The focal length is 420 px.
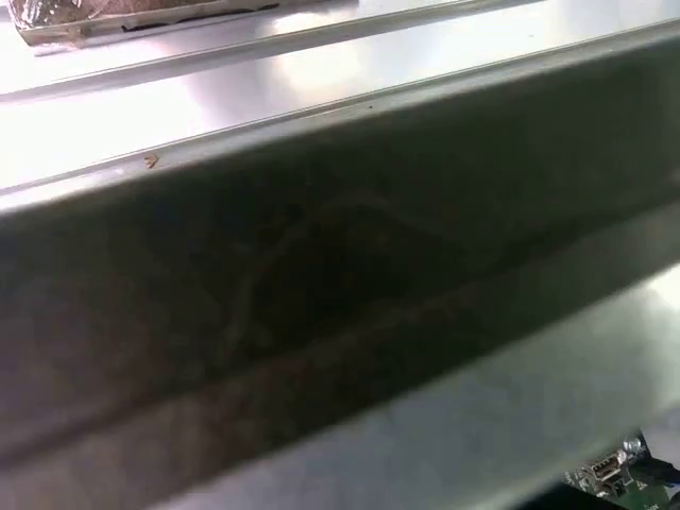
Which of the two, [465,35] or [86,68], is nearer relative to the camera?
[86,68]

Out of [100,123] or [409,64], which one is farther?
[409,64]

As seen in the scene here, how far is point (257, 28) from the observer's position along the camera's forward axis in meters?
0.210

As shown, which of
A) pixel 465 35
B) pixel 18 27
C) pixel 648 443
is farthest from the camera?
pixel 465 35

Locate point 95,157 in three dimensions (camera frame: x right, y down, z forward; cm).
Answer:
(-10.9, -4.5, 18.5)

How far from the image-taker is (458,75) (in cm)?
23.4

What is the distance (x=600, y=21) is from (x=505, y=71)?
8.2cm

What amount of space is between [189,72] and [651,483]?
11.39 inches

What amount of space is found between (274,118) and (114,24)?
8.2 cm

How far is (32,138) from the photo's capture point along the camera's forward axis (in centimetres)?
18.0

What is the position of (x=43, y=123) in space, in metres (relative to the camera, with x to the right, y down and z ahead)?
(-0.130, -0.060, 0.182)

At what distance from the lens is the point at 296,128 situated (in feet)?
0.687

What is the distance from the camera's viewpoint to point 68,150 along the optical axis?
0.183 meters

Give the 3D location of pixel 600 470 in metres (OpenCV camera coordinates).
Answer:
(0.113, 0.091, 0.179)

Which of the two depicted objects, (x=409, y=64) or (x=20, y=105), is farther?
(x=409, y=64)

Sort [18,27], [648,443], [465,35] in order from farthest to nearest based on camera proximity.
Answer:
[465,35], [648,443], [18,27]

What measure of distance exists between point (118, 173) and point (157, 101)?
0.127 ft

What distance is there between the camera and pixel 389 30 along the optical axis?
8.96 inches

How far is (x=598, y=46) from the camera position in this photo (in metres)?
0.259

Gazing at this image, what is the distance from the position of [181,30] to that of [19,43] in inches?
2.69

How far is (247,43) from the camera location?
8.20 inches

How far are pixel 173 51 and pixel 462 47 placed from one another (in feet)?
0.508

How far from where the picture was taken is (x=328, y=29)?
0.720 ft
